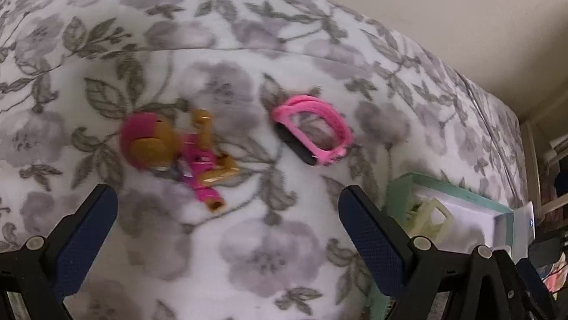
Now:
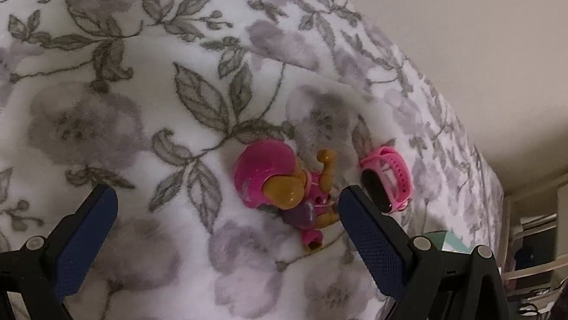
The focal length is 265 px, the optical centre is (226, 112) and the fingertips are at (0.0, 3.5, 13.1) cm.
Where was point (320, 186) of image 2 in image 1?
[197, 144]
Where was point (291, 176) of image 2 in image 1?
[150, 137]
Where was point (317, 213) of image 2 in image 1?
[197, 170]
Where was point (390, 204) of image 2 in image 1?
[314, 155]
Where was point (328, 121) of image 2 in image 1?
[227, 88]
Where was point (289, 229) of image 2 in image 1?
[190, 192]
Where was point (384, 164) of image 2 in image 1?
[304, 115]
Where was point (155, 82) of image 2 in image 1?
[73, 95]
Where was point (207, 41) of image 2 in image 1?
[105, 54]
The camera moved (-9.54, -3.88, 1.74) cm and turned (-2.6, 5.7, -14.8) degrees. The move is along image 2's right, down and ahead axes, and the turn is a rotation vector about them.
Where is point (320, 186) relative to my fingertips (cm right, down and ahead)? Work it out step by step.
Same point in image 1: (197, 144)
Lens distortion: small
Without the rotation = (197, 144) rotated by (2.6, -5.7, 14.8) degrees = (165, 120)
Parallax in x = 165 − 320 = -155 px
Pixels from centre = 165 − 226 = -61 px
Depth = (focal length × move right − pixels from centre × move ahead) ÷ parallax = (265 × (-9.54) − (-61) × 1.74) ÷ (-155) = (-2528.1 − (-106.14)) ÷ (-155) = -2421.96 ÷ (-155) = 15.6 cm
Right of the camera ≈ 6.0 cm
Down from the camera ≈ 4.7 cm
From the fingertips = (right, down, depth) − fingertips = (6.0, 4.7, 15.6) − (0.0, 3.5, 13.1) = (6.0, 1.2, 2.5) cm
If I closed now, would that point be between the fingertips? no
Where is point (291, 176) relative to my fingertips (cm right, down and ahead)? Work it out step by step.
Same point in image 1: (150, 137)
Lens distortion: small
Without the rotation = (150, 137) rotated by (2.6, -5.7, 14.8) degrees = (118, 101)
Parallax in x = 118 − 291 = -173 px
Pixels from centre = 118 − 226 = -108 px
Depth = (focal length × move right − pixels from centre × move ahead) ÷ parallax = (265 × (-9.54) − (-108) × 1.74) ÷ (-173) = (-2528.1 − (-187.92)) ÷ (-173) = -2340.18 ÷ (-173) = 13.5 cm
Right of the camera ≈ 3.5 cm
Down from the camera ≈ 3.4 cm
From the fingertips = (right, down, depth) − fingertips = (3.5, 3.4, 13.5) − (0.0, 3.5, 13.1) = (3.5, -0.1, 0.4) cm
If I closed now, would that point be between the fingertips? maybe
